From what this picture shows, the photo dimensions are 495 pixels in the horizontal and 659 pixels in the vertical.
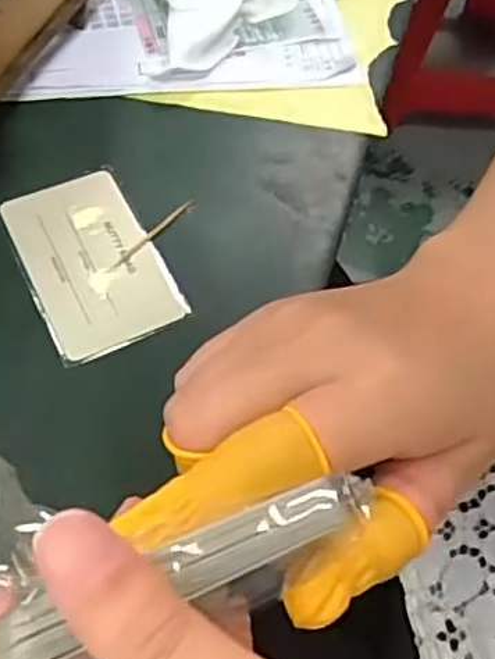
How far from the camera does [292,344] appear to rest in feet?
0.75

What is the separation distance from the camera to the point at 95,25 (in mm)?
397

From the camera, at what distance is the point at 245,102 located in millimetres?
386

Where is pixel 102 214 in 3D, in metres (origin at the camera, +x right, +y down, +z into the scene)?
(-0.065, -0.051, 0.340)

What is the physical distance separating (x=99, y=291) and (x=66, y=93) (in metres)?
0.12

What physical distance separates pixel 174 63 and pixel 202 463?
24.4 cm

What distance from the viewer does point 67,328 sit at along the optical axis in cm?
31.0

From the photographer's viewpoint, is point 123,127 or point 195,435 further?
point 123,127

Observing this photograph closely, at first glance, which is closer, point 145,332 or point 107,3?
point 145,332

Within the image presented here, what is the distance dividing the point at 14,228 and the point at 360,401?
188 mm

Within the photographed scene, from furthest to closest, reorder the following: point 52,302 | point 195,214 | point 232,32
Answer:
1. point 232,32
2. point 195,214
3. point 52,302

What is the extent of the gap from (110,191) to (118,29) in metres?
0.11

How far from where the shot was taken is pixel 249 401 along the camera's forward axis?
0.709 feet

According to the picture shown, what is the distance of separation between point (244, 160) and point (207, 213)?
0.123ft

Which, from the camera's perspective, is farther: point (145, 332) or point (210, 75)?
point (210, 75)

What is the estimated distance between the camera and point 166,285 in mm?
327

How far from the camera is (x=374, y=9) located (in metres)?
0.44

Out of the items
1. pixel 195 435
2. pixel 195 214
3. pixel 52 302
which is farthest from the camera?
pixel 195 214

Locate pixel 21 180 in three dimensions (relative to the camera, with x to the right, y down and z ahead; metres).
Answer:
(-0.104, -0.069, 0.343)

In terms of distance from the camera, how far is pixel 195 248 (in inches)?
13.45

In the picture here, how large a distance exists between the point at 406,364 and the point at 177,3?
10.38 inches

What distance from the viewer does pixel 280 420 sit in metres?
0.21

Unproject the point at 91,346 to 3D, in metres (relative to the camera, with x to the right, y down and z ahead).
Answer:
(-0.063, 0.007, 0.308)
